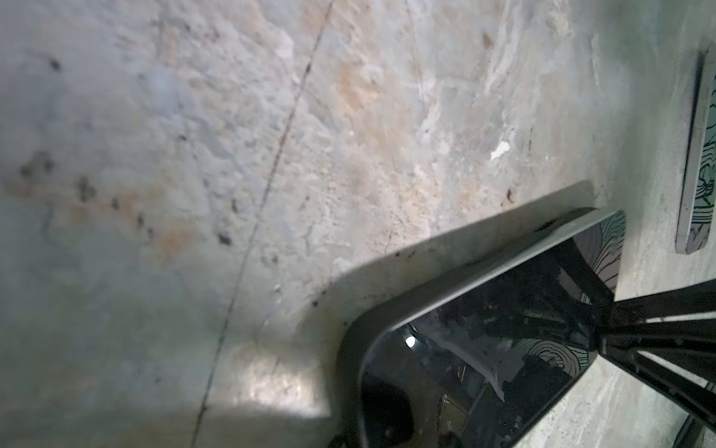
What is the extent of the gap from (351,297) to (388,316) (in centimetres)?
1.1

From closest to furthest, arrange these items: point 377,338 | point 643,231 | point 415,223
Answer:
1. point 377,338
2. point 415,223
3. point 643,231

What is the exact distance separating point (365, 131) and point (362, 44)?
1.9 cm

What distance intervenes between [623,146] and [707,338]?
101mm

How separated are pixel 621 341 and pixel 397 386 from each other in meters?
0.128

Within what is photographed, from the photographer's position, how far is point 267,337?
0.265ft

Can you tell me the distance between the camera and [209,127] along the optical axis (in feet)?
0.236

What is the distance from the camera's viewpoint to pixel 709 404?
0.421 feet

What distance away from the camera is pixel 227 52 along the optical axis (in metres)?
0.073

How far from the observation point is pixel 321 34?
0.083 meters

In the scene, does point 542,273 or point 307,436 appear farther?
point 542,273

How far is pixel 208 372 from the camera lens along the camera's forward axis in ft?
0.244

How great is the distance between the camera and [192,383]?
73 millimetres

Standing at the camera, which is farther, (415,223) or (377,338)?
(415,223)

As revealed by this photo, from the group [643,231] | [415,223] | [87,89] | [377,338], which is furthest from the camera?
[643,231]

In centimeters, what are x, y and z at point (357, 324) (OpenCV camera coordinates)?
(0.0, 2.5, 9.1)

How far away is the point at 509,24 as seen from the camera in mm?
119

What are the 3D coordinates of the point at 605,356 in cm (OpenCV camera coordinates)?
(12.0, 6.0, 15.5)

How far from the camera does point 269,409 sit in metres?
0.082

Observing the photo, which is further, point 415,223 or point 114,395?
point 415,223

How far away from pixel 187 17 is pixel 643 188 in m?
0.248

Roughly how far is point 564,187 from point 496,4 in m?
0.078

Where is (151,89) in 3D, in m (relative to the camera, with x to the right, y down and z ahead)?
(-0.035, -0.021, 0.067)
